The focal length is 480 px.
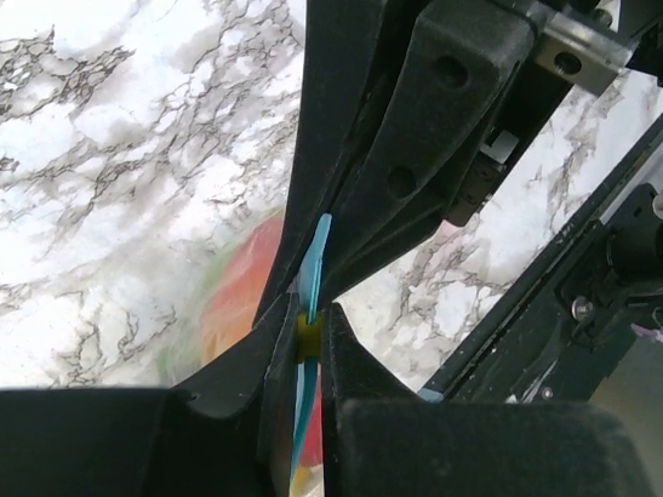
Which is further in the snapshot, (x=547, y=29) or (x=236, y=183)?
(x=236, y=183)

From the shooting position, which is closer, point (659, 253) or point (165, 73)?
point (165, 73)

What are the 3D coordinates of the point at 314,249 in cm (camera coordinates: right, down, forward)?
(-0.5, 0.0, 14.2)

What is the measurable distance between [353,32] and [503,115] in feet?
0.198

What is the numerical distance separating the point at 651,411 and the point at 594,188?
258 millimetres

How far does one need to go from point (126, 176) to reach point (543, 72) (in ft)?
1.050

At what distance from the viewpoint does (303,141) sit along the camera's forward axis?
13.4 centimetres

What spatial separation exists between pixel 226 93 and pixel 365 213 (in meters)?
0.307

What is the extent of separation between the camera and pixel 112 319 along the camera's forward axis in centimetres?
34.8

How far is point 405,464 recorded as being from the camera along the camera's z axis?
0.030 metres

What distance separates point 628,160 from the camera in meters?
0.565

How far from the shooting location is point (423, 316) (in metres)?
0.441

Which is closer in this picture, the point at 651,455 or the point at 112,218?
the point at 112,218

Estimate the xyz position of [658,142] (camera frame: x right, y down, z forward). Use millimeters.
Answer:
(406, -132, 587)

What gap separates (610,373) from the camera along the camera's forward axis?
1.673ft

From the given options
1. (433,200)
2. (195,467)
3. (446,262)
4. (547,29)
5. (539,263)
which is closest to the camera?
(195,467)

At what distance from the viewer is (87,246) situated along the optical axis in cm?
34.8

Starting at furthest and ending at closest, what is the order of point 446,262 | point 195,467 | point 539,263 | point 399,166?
1. point 539,263
2. point 446,262
3. point 399,166
4. point 195,467

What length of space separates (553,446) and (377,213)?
104mm

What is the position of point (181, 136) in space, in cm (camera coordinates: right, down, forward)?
(-12.1, -9.0, 38.2)

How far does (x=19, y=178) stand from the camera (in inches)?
13.29

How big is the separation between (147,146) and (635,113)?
22.18 inches

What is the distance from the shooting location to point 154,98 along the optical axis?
37.8 centimetres
